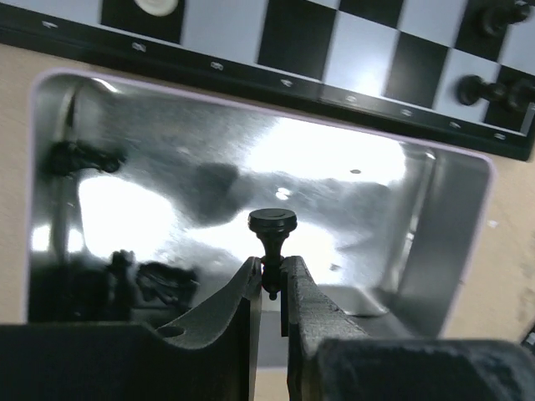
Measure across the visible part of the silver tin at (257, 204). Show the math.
True span ≈ 19.3 cm
Endpoints: (29, 193), (483, 216)
Span in pixels = √((483 − 29)² + (216 − 193)²) = 455 px
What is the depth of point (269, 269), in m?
0.139
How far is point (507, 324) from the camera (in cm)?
27.4
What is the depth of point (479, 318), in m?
0.264
